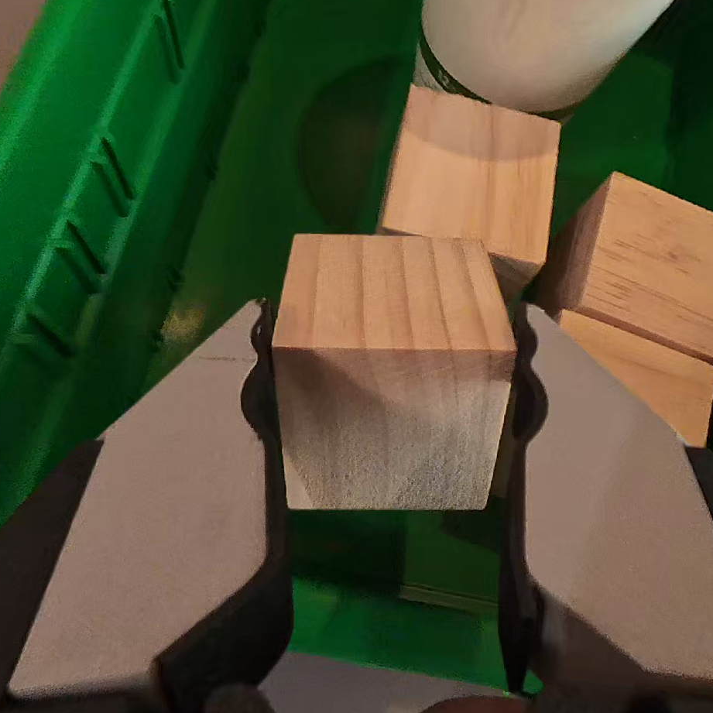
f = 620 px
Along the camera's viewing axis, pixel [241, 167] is 24 cm out.
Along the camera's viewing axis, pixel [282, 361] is 13 cm out.
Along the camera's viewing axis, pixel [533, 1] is 17 cm out.
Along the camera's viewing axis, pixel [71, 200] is 15 cm out.
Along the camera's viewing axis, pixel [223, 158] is 24 cm out.
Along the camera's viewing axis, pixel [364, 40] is 26 cm out.
